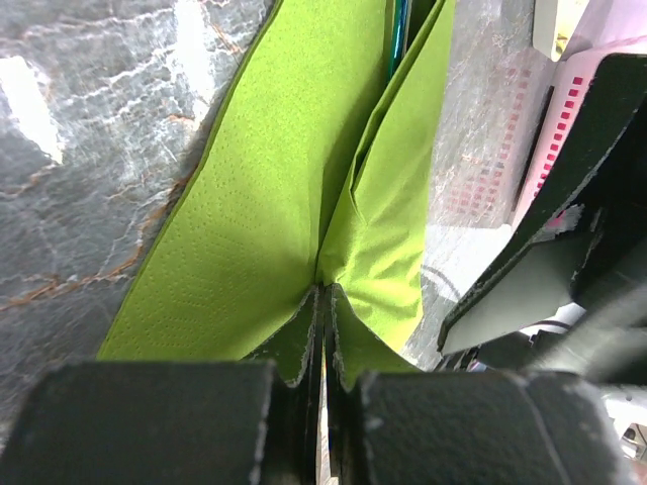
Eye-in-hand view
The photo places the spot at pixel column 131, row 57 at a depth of 7 cm.
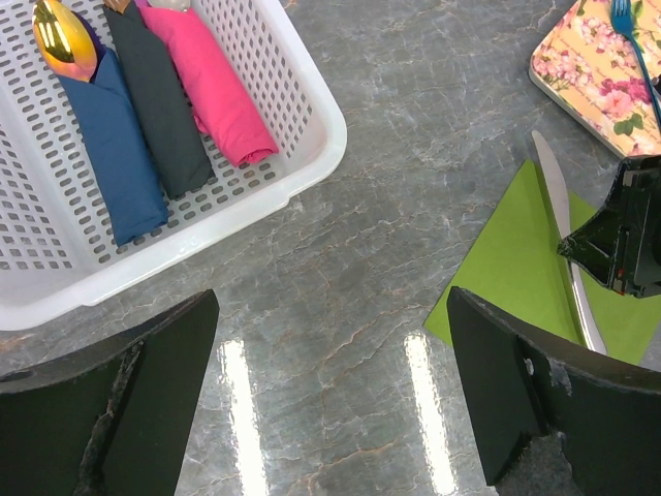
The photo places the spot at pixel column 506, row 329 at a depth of 10 cm.
